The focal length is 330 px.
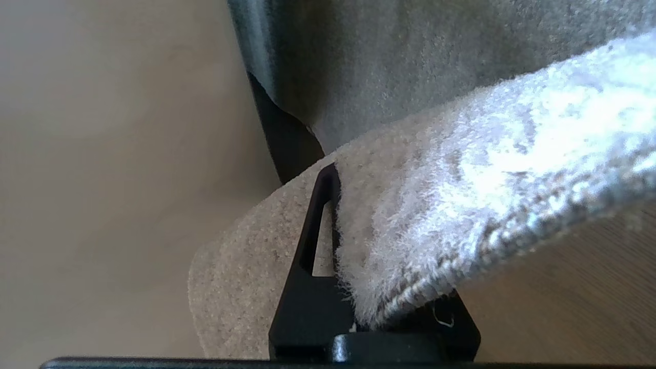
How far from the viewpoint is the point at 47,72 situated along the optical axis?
0.535 ft

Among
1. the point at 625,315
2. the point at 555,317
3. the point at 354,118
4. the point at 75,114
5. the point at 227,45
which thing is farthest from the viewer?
the point at 354,118

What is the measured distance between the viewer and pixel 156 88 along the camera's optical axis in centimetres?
20.3

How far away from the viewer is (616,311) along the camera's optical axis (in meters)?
0.268

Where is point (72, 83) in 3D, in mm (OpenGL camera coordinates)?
(-135, 54, -172)

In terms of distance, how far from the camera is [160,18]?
0.588 feet

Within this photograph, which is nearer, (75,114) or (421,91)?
(75,114)

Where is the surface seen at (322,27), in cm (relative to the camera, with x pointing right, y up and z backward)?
(-0.7, 17.6, -36.7)

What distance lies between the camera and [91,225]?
0.778ft

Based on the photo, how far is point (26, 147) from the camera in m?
0.178

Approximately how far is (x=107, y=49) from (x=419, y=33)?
219mm

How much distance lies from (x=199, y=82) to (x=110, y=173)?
0.086m

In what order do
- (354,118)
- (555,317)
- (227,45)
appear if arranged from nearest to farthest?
(227,45) < (555,317) < (354,118)

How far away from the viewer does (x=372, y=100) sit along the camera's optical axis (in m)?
0.367

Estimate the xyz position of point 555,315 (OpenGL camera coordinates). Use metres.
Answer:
(0.229, -0.131, -0.330)

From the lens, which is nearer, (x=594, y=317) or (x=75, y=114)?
(x=75, y=114)

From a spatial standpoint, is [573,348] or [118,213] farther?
[573,348]

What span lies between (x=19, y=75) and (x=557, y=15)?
0.924ft

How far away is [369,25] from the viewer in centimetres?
30.7

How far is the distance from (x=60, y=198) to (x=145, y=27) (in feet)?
0.400

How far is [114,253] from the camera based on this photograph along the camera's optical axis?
268 mm

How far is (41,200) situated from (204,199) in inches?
4.54

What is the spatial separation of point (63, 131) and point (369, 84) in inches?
10.66
